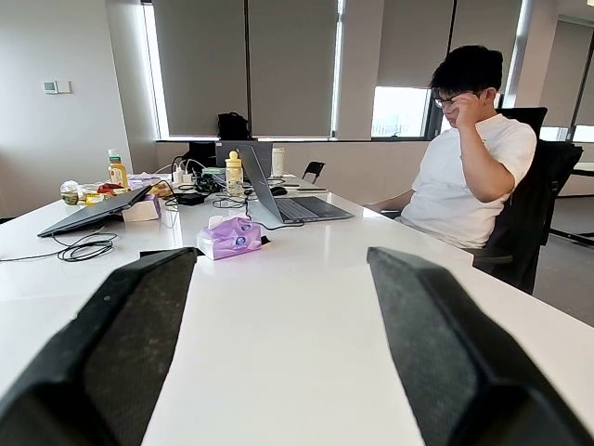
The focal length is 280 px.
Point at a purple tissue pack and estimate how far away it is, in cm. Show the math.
Pixel: (229, 237)
Endpoints: (197, 242), (261, 229)
Size in the image = √((261 - 197)² + (242 - 229)²) = 65 px
Actual size ≈ 14.6 cm
Distance = focal length · actual size / size in the image = 280 · 14.6 / 65 = 62.9 cm
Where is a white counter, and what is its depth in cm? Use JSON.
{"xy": [279, 381], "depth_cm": 30.0}
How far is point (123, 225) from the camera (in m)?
0.819
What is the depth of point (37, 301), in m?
0.437
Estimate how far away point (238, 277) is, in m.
0.522
